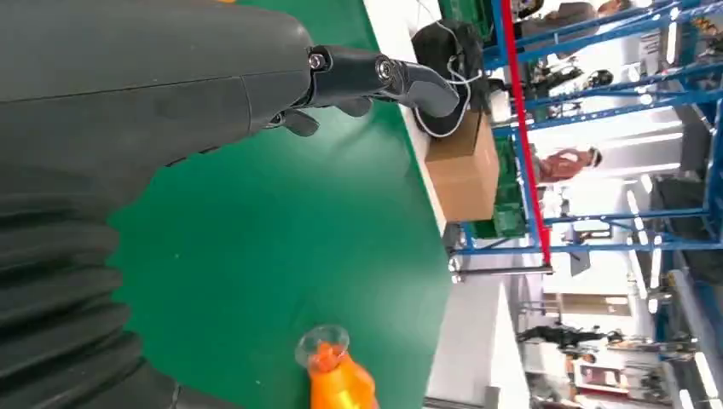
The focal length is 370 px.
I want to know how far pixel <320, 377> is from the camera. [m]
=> Depth: 0.416 metres.
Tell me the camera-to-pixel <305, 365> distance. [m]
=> Estimated at 0.426 metres.
